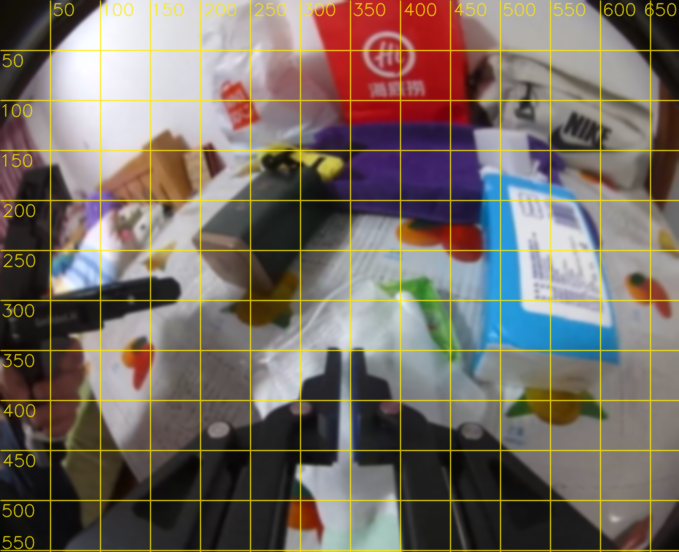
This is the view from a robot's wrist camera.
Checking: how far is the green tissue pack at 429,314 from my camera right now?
16cm

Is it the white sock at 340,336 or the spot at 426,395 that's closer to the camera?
The spot at 426,395

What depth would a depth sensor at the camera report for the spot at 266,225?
20cm

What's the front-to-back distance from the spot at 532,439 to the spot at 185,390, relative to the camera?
7cm

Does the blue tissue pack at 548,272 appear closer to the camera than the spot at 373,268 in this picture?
Yes

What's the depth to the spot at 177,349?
21cm

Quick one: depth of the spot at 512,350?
10cm

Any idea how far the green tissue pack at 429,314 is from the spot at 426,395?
5cm

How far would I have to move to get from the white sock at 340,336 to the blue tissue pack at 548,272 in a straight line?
13cm

